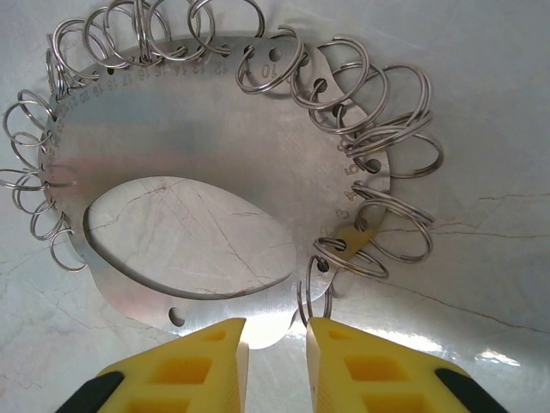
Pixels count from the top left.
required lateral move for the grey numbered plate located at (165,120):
left
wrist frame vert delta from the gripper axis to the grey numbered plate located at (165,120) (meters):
0.045 up
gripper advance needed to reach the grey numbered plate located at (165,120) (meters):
0.066
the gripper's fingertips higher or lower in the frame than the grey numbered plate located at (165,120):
lower
